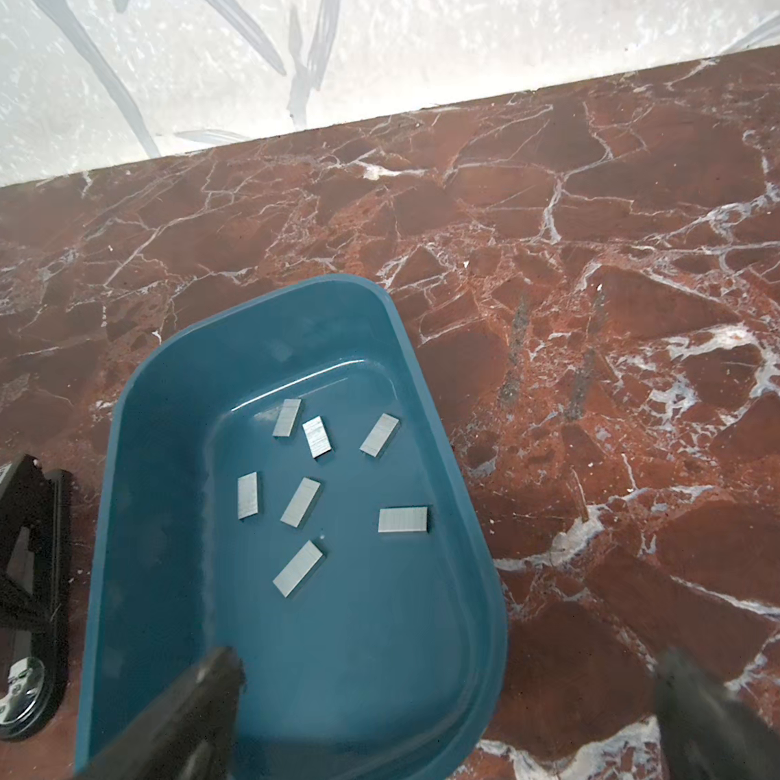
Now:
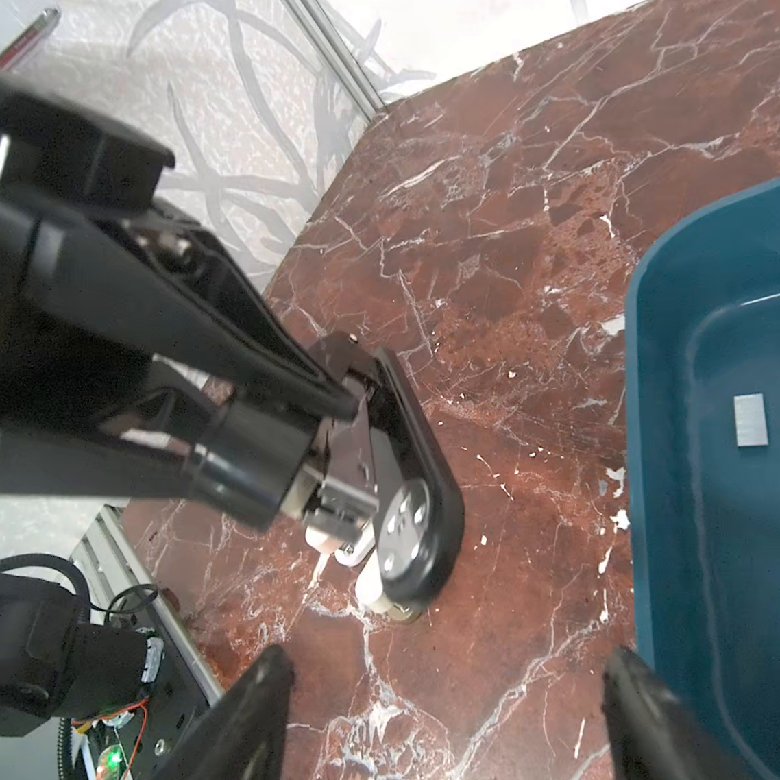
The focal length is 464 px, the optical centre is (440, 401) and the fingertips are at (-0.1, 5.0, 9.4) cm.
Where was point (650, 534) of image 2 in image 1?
[105, 628]
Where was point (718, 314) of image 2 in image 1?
[231, 411]
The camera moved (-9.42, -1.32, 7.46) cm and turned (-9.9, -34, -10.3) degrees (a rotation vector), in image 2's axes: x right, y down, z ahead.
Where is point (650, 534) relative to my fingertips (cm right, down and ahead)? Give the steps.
Same point in image 1: (105, 628)
Lens distortion: small
With the camera's turn undone = (105, 628) rotated by (9.9, 34, 10.3) degrees = (413, 475)
Shift in x = 413 − 650 = -237 px
Pixels from centre = 413 − 440 = -27 px
Depth = (focal length × move right − pixels from centre × move ahead) / shift = (464 × (-9.42) − (-27) × 7.46) / (-237) = (-4370.88 − (-201.42)) / (-237) = -4169.46 / (-237) = 17.6 cm
Right of the camera ≈ 8.0 cm
Down from the camera ≈ 4.7 cm
From the fingertips = (right, down, depth) − fingertips = (8.0, 4.7, 17.6) − (-0.1, 5.0, 9.4) = (8.1, -0.3, 8.2) cm
Is that point where the fingertips would close? no
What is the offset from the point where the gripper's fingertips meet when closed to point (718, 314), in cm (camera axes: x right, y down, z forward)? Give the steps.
Same point in image 1: (231, 411)
Lens distortion: small
With the camera's turn undone = (231, 411) rotated by (9.9, 34, 10.3) degrees = (527, 320)
Shift in x = 527 − 718 = -191 px
Pixels from centre = 527 − 440 = 87 px
Depth = (focal length × move right − pixels from centre × move ahead) / shift = (464 × (-9.42) − 87 × 7.46) / (-191) = (-4370.88 − 649.02) / (-191) = -5019.9 / (-191) = 26.3 cm
Right of the camera ≈ 15.8 cm
Down from the camera ≈ -4.7 cm
From the fingertips = (right, down, depth) − fingertips = (15.8, -4.7, 26.3) − (-0.1, 5.0, 9.4) = (15.9, -9.7, 16.9) cm
Is that point where the fingertips would close? no
